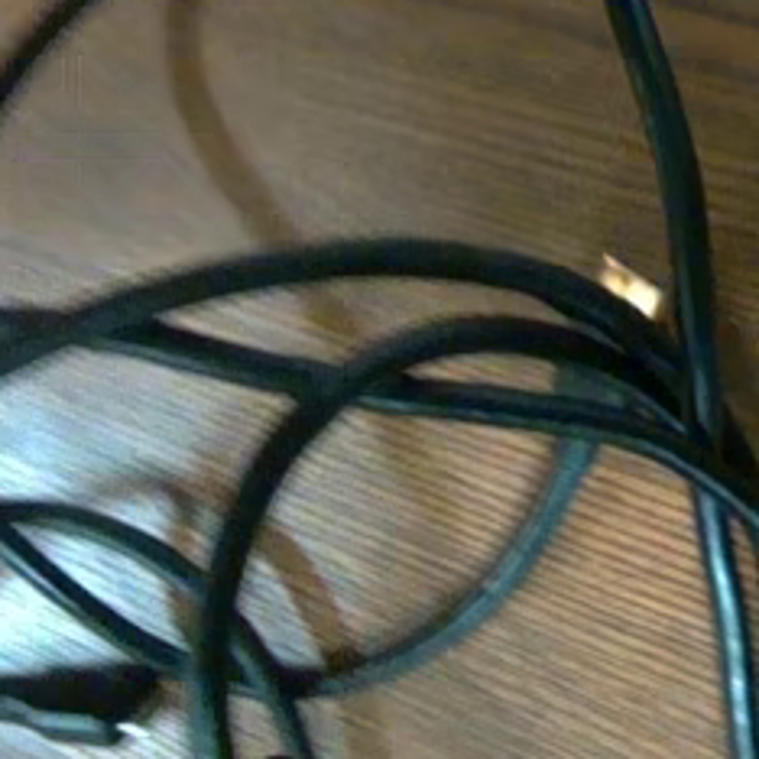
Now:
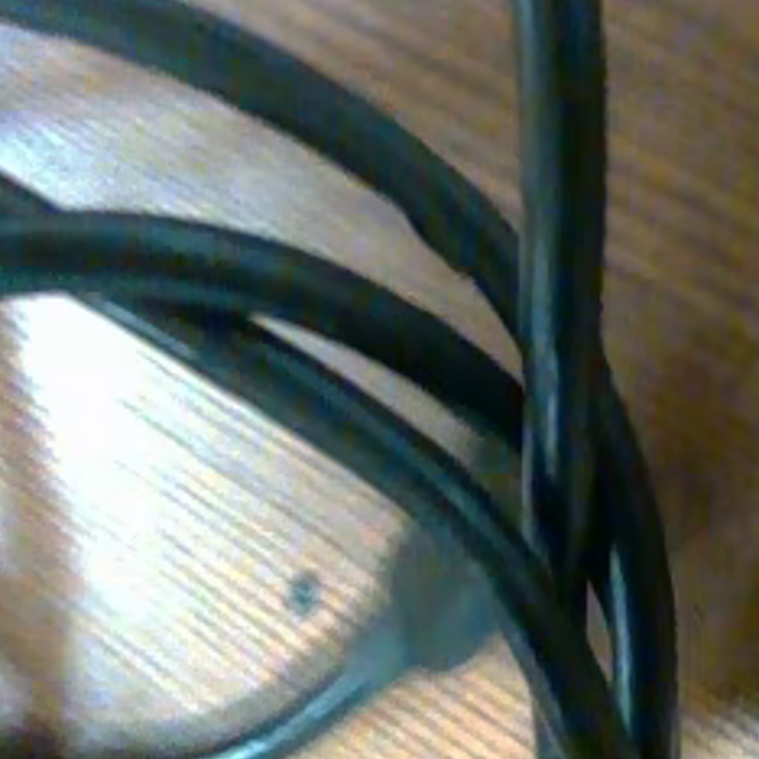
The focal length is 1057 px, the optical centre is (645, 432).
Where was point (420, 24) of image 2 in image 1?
[570, 110]
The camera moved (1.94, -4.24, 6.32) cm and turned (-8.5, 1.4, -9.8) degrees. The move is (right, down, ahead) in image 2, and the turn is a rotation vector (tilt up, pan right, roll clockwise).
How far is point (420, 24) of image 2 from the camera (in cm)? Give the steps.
In image 1: (570, 110)
Lens distortion: small
Corrected for the turn = (570, 110) rotated by (8.5, -1.4, 9.8) degrees = (612, -82)
Disparity in x = 612 - 420 = 192 px
Pixels from centre = 612 - 645 = -33 px
Depth = (focal length * move right - pixels from centre * move ahead) / disparity = (1057 * 1.94 - (-33) * 6.32) / 192 = (2050.58 - (-208.56)) / 192 = 2259.14 / 192 = 11.8 cm
